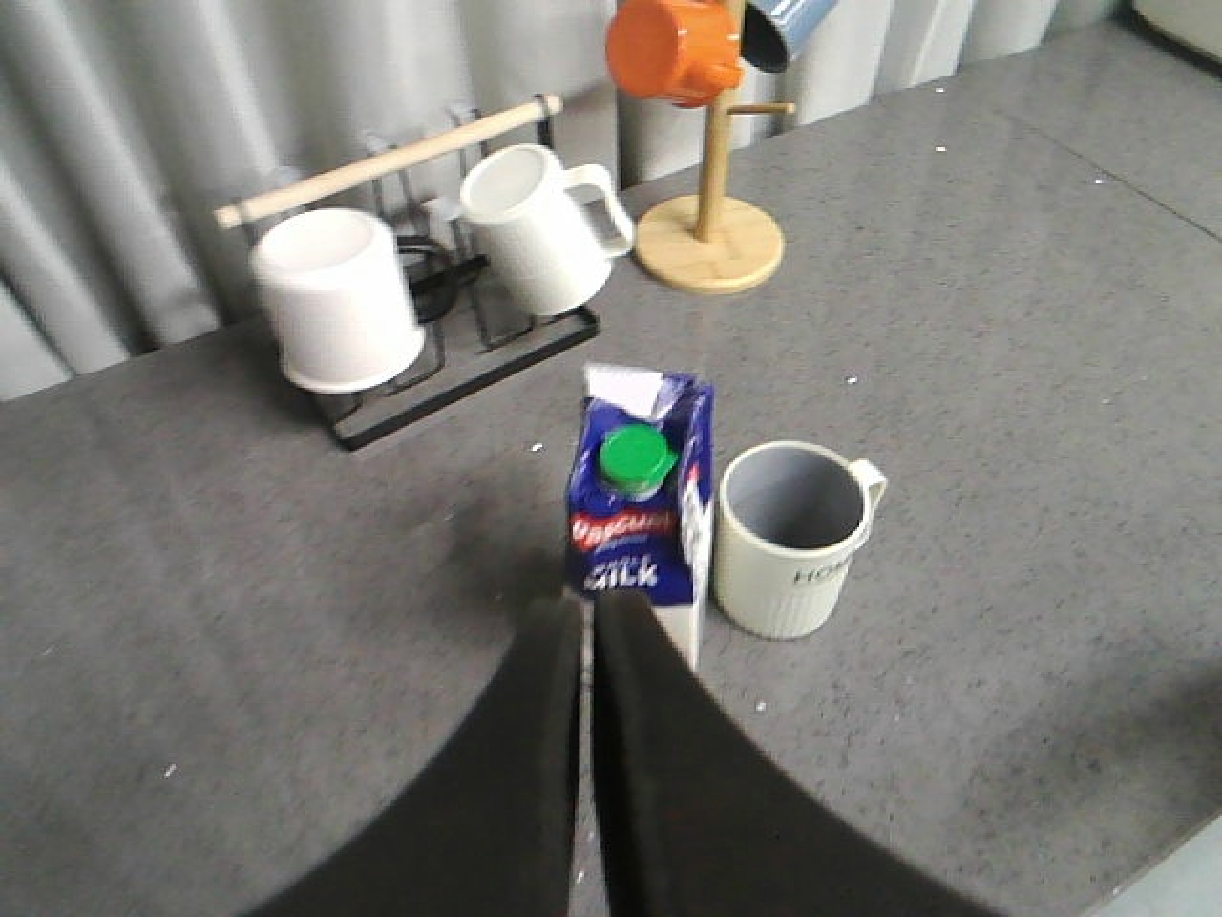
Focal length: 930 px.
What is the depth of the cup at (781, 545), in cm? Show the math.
True span: about 11.9 cm
Endpoints: (752, 630), (816, 446)
Span in pixels = sqrt((816 - 752)^2 + (630 - 446)^2) = 195 px
Depth = focal length * true span / span in pixels = 930 * 11.9 / 195 = 56.8 cm
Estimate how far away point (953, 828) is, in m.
0.50
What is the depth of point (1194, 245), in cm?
80.9
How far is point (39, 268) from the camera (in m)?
0.67
